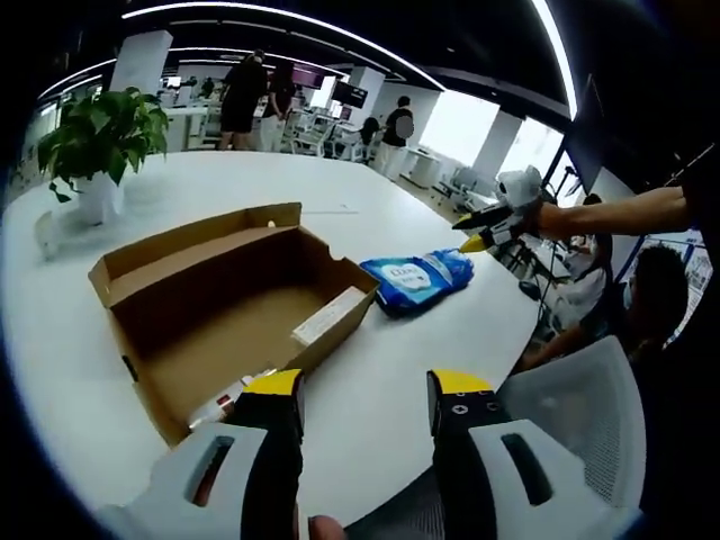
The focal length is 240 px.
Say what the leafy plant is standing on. The leafy plant is standing on the white table.
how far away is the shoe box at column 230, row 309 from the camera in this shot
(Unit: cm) 28.0cm.
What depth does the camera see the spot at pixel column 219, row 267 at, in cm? 24.6cm.
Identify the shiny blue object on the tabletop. It is a blue plastic packet with a white label, which looks like a pack of wipes or tissues.
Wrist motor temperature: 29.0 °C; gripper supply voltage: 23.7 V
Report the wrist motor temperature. The wrist motor temperature is 29.0 °C.
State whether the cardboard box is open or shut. The cardboard box is open.
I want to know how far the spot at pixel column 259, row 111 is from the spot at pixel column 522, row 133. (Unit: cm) 480.6cm.
